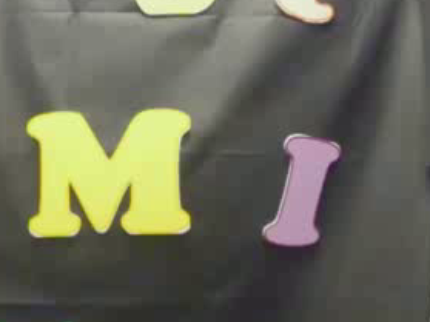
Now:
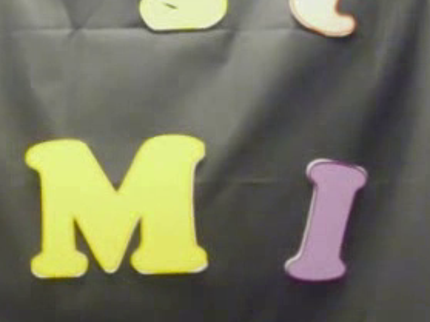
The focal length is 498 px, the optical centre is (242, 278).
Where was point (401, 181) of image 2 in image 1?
[373, 155]
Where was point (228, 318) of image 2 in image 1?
[209, 278]
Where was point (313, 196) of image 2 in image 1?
[290, 168]
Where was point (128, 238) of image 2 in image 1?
[119, 201]
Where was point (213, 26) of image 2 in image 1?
[202, 12]
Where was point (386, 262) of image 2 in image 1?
[356, 230]
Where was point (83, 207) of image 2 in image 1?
[79, 173]
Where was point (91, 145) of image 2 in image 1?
[87, 117]
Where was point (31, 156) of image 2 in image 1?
[32, 126]
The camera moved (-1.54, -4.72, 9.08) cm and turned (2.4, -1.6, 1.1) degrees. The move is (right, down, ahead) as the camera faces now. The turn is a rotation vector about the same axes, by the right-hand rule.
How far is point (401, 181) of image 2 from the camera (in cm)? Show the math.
In image 1: (373, 155)
Lens distortion: too large to triangulate
Depth ≈ 105.0 cm
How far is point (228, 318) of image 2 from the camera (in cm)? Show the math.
In image 1: (209, 278)
Lens distortion: too large to triangulate
Depth ≈ 106.3 cm
